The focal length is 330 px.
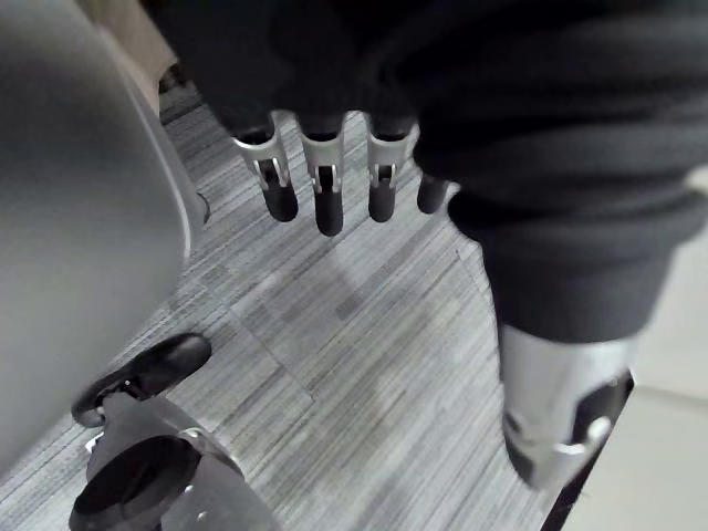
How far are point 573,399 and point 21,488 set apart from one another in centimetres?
73.9

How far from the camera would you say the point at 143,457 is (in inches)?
9.96

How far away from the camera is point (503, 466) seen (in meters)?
0.89

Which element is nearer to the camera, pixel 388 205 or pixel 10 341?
pixel 10 341

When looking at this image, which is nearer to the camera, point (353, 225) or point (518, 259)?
point (518, 259)

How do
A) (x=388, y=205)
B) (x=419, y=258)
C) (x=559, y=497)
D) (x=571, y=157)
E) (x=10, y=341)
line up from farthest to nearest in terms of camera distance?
(x=559, y=497) > (x=419, y=258) > (x=388, y=205) > (x=10, y=341) > (x=571, y=157)

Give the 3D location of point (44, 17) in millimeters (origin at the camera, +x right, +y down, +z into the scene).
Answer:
(-120, -97, 122)

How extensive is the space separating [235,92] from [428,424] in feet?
2.63

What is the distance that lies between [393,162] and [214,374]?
52.5 centimetres

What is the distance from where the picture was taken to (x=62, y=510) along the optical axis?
0.51m

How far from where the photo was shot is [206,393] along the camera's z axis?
54.0 cm

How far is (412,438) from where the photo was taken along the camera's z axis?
2.410ft

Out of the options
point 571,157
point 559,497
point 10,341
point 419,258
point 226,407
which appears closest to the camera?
point 571,157

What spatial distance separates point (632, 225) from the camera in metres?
0.07

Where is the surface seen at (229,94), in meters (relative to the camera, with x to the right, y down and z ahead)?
(-0.027, -0.036, 0.067)

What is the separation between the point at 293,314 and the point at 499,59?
0.61m

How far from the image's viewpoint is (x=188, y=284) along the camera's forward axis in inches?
21.19

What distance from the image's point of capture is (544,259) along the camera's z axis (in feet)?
0.25

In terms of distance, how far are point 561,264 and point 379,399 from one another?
0.68 metres

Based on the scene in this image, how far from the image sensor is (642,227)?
0.07m

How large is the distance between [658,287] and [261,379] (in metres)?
0.59

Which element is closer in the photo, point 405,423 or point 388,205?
point 388,205

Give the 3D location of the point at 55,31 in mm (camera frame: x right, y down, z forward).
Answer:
(-119, -95, 126)
